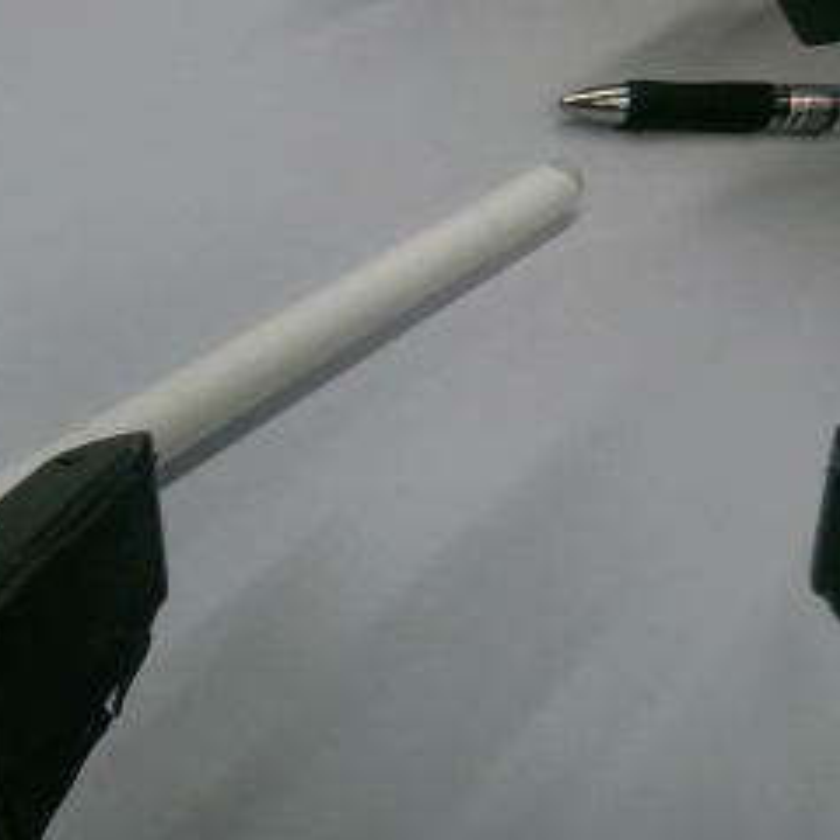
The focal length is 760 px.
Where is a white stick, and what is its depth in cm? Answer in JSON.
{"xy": [337, 323], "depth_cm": 14.7}
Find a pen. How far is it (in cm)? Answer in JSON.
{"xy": [827, 106], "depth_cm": 19.3}
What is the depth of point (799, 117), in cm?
19.3
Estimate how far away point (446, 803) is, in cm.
11.3
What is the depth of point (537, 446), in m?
0.146
